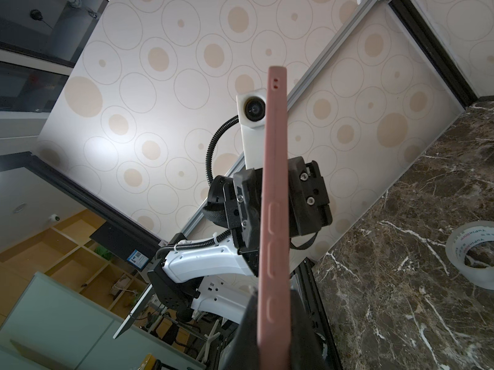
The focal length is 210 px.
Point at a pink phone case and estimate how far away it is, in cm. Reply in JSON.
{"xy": [274, 284], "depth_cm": 7.5}
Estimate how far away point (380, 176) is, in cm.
73.2
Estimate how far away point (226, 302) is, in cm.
42.8
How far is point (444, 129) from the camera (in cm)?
70.0
